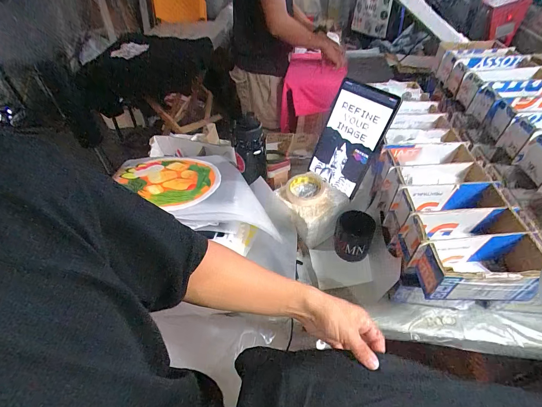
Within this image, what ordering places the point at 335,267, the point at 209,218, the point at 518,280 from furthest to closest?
the point at 335,267, the point at 209,218, the point at 518,280

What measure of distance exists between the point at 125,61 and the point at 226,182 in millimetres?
1756

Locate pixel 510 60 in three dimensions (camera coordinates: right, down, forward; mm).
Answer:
(596, -356, 709)

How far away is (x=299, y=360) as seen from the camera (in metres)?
0.414

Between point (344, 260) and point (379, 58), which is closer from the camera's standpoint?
point (344, 260)

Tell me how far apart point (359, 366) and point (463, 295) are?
0.188 m

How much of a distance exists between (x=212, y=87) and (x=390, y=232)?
1967 millimetres

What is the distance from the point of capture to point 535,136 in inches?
19.44

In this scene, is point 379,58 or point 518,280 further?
point 379,58

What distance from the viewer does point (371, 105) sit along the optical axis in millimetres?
625

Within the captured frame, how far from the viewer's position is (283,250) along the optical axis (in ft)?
2.210

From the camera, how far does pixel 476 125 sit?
0.641 m

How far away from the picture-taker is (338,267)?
0.667m

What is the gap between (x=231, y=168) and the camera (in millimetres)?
712

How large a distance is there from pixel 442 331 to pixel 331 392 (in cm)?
31.7

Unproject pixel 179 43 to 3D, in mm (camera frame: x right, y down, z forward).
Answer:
(-714, -1246, 2224)

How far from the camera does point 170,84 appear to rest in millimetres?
2356

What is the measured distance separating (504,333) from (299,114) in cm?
110.4

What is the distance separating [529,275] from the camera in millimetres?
378

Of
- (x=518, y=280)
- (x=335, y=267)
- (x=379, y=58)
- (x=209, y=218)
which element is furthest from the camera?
(x=379, y=58)

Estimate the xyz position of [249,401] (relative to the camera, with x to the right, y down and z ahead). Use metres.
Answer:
(-0.030, 0.273, 0.394)

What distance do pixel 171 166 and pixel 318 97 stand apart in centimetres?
85.9

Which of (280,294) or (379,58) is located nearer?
(280,294)
